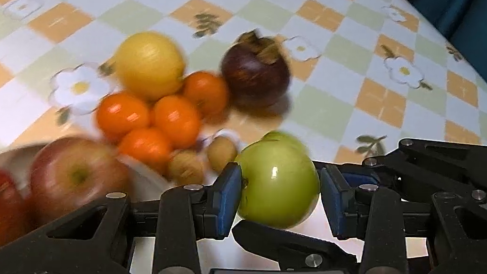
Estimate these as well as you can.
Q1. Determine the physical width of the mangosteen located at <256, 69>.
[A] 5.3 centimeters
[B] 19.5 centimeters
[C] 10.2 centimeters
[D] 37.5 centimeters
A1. A

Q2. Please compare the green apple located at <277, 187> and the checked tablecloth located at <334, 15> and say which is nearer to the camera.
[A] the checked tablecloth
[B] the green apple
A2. B

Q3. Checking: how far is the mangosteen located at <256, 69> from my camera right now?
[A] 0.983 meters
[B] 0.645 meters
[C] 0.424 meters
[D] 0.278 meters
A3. D

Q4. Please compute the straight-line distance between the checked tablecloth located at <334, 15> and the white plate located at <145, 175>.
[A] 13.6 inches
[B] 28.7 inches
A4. A

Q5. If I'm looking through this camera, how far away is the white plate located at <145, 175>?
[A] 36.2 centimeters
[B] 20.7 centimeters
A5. B

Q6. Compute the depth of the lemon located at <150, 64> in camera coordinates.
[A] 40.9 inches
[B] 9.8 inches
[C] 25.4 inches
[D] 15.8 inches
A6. B

